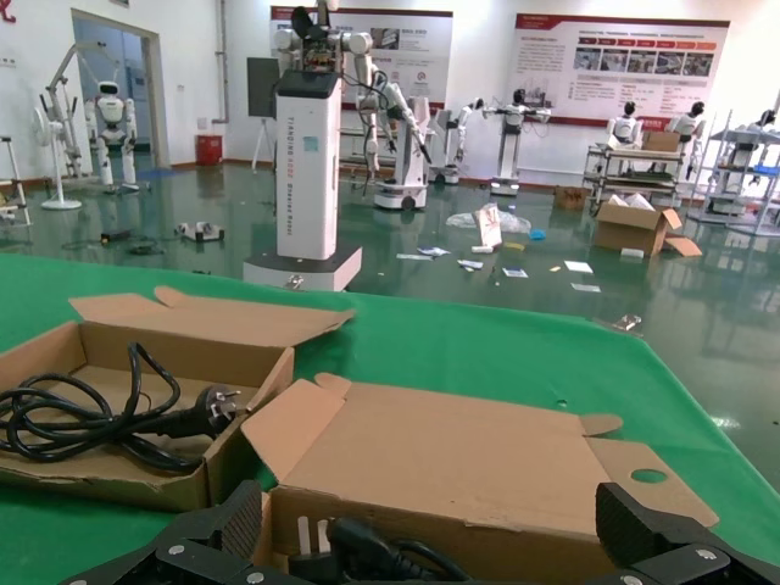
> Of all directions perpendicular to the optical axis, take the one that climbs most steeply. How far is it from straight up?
18°
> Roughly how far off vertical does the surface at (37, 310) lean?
90°
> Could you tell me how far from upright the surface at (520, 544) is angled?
11°
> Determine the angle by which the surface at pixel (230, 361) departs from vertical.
4°
